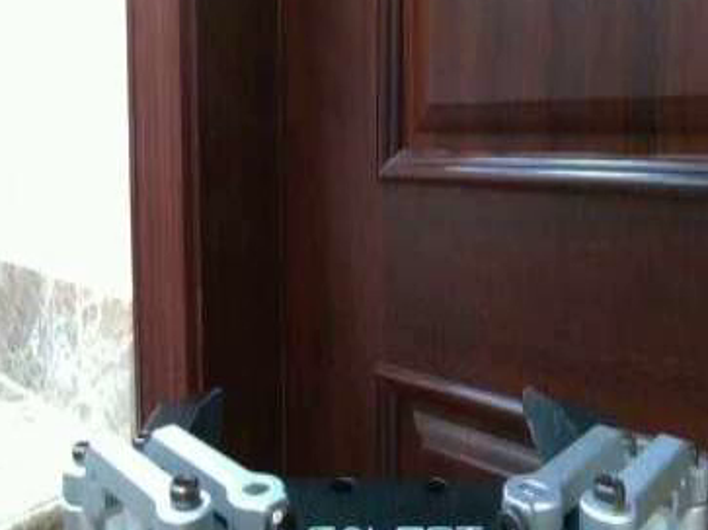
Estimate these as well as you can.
Need depth of the surface at (0, 476) from the camera. Tell me briefly. Answer: 56.0 centimetres from the camera.
How much farther from the viewer is the surface at (391, 404) than the surface at (521, 18)? Answer in a sentence. Answer: The surface at (391, 404) is farther by 10.0 centimetres.
How far is the surface at (597, 162) from me, looking through this camera? Tell me briefly. Answer: 43.6 centimetres, roughly.
